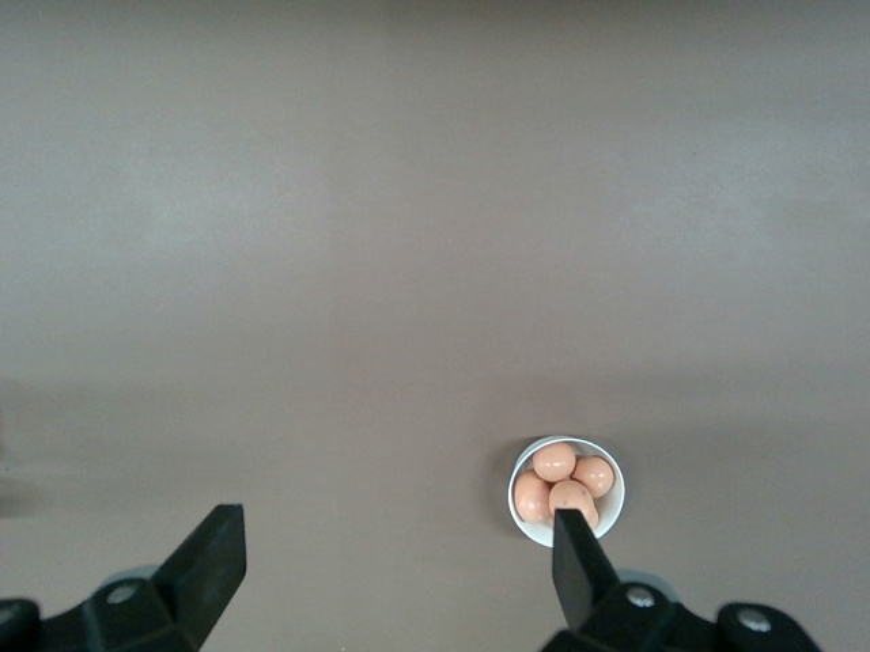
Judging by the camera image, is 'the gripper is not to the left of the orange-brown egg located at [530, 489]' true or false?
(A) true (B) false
B
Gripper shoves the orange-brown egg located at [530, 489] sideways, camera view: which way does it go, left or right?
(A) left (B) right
B
